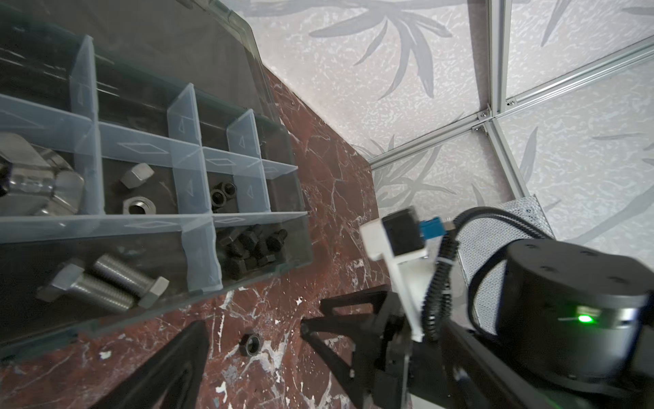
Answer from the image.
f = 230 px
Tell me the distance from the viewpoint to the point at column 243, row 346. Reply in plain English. The distance between the camera and the point at column 243, row 346 comes out to 251 mm.
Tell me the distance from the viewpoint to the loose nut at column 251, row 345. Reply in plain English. The distance between the camera and the loose nut at column 251, row 345 comes out to 264 mm.
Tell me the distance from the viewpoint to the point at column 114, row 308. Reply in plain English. The distance between the camera and the point at column 114, row 308 comes out to 169 mm.
